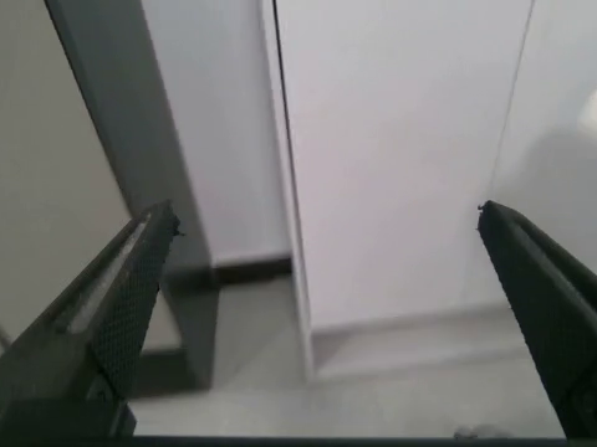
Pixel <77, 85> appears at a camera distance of 37 centimeters.
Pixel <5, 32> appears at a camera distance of 33 centimeters.
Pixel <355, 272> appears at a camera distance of 59 centimeters.
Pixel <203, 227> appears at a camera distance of 82 centimeters.
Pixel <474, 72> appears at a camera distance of 42 centimeters.
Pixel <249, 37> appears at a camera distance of 59 centimeters.
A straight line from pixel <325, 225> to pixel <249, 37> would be 30 centimeters long.
